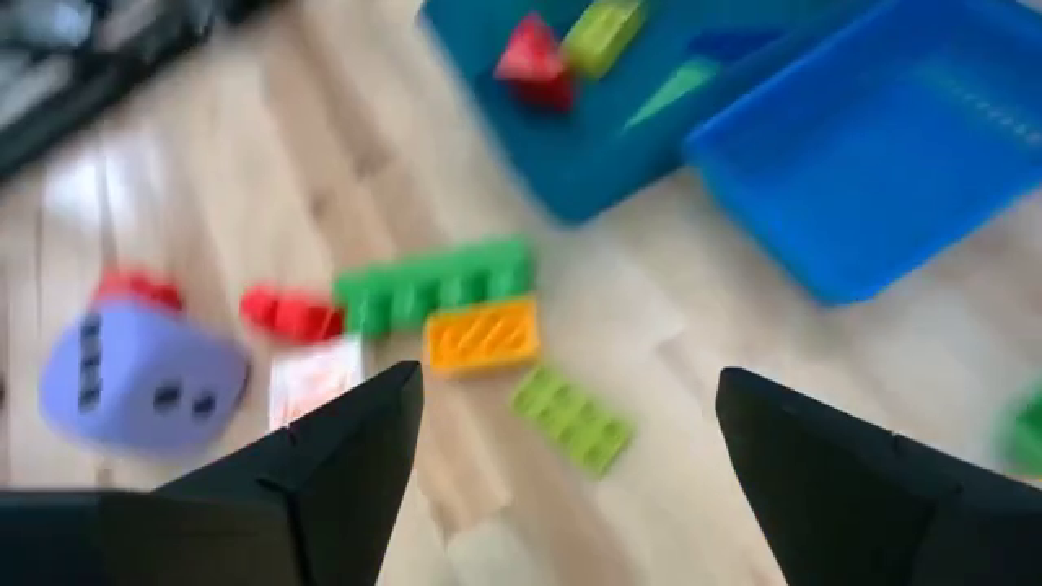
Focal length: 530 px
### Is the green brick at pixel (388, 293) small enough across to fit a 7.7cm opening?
Yes

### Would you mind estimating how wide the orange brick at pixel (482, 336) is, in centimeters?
3.7cm or so.

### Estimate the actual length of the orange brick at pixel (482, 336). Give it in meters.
It's about 0.066m long.

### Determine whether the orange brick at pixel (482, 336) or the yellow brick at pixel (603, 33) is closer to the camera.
Closer: the orange brick

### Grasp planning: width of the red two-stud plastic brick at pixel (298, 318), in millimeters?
roughly 29mm

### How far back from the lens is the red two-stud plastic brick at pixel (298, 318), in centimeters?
The camera is 32.9cm from the red two-stud plastic brick at pixel (298, 318).

